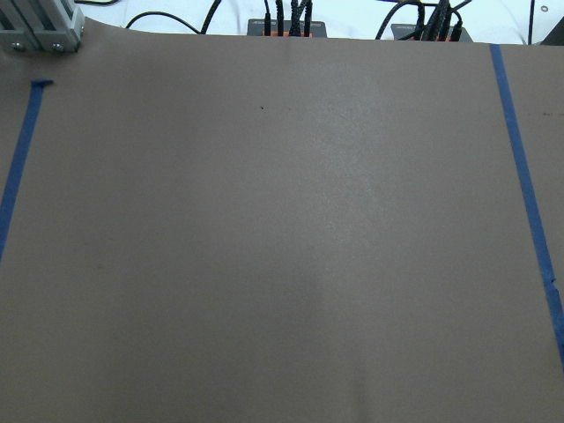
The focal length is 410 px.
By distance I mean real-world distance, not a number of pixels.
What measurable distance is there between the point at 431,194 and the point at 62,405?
0.974 ft

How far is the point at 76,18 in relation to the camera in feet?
1.109

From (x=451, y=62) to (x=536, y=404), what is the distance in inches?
11.28

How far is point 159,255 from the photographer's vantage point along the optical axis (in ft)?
0.959

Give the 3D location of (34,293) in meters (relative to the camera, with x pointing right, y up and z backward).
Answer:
(-0.170, -0.057, -0.278)

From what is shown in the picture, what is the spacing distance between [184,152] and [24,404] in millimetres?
201

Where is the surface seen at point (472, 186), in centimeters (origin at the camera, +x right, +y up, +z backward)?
(15.2, 1.9, -32.7)

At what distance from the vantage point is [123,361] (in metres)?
0.265

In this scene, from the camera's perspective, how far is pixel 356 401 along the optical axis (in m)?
0.263

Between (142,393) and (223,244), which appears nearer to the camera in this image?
(142,393)

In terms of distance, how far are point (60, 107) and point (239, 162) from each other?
15.6cm

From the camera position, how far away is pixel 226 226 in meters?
0.303

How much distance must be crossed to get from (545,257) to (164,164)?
300 mm

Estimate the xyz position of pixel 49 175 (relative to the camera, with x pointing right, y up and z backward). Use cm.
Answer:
(-17.8, 2.6, -31.1)

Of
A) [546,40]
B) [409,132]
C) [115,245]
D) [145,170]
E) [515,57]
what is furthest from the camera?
[546,40]

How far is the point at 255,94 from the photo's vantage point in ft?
1.147

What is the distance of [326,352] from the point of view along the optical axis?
0.896ft

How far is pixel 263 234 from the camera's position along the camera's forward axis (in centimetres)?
30.2

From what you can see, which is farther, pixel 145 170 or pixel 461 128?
pixel 461 128

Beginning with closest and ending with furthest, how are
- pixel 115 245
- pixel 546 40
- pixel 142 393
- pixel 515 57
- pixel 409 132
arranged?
pixel 142 393, pixel 115 245, pixel 409 132, pixel 515 57, pixel 546 40

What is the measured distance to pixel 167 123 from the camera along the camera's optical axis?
0.334 meters

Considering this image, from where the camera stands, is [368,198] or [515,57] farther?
[515,57]

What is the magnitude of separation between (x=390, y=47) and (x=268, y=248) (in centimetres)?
22.6
